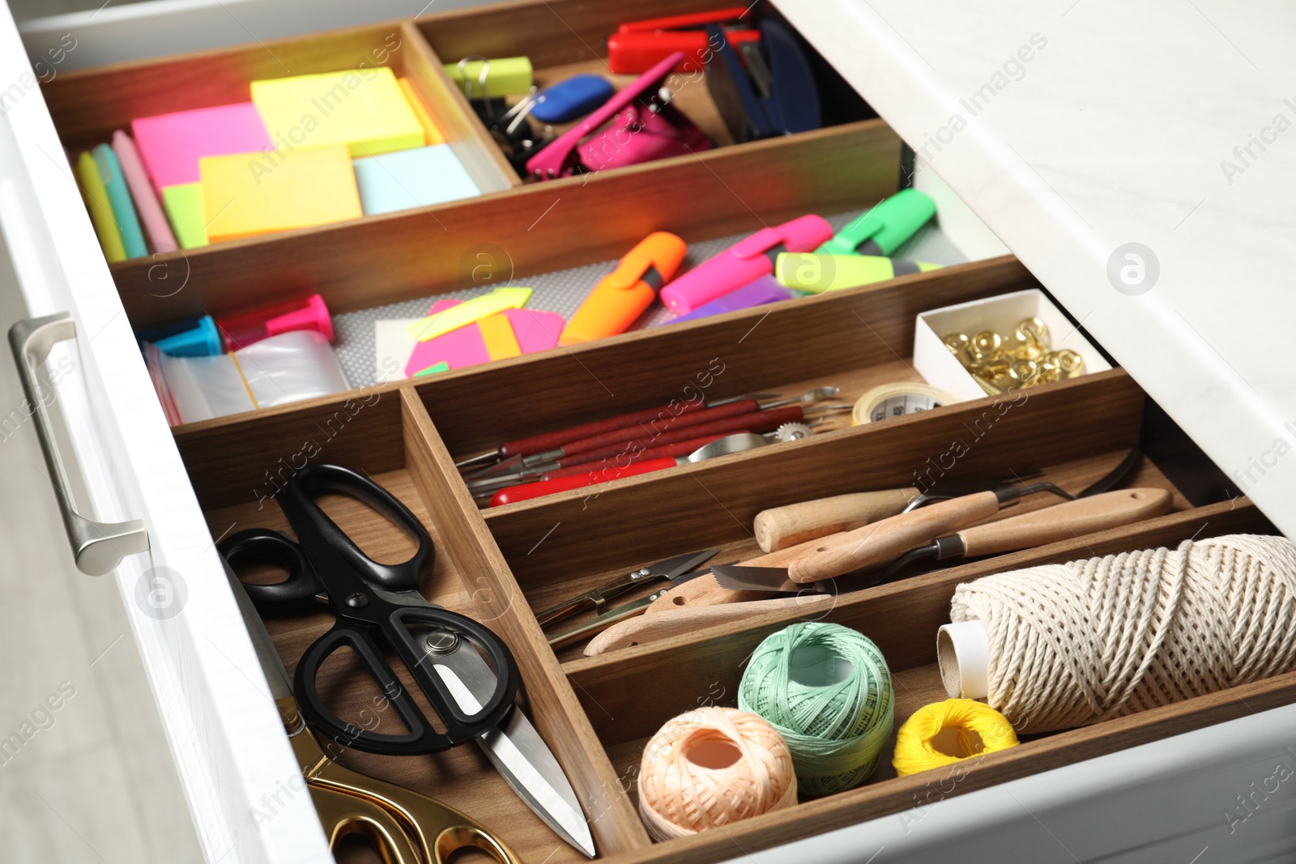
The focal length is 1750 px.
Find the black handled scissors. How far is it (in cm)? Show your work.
Position in the image: (379, 621)
Opposite edges: (278, 496), (475, 738)
Size in pixels = √((475 - 278)² + (738 - 496)²) = 312 px
True size ≈ 11.2 cm
Depth = focal length × true size / size in pixels = 1750 × 11.2 / 312 = 62.8 cm
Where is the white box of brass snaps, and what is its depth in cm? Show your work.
Position in the image: (999, 346)
Opposite edges: (914, 349), (1090, 343)
Size in pixels = √((1090 - 914)² + (349 - 343)²) = 176 px
True size ≈ 7.5 cm
Depth = focal length × true size / size in pixels = 1750 × 7.5 / 176 = 74.6 cm
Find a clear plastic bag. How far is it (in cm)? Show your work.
Position in the image: (246, 377)
Opposite edges: (159, 390), (337, 362)
Size in pixels = √((337 - 159)² + (390 - 362)²) = 180 px
True size ≈ 7.7 cm
Depth = focal length × true size / size in pixels = 1750 × 7.7 / 180 = 74.9 cm
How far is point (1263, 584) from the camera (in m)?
0.595
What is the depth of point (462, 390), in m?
0.696
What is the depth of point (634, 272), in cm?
79.5
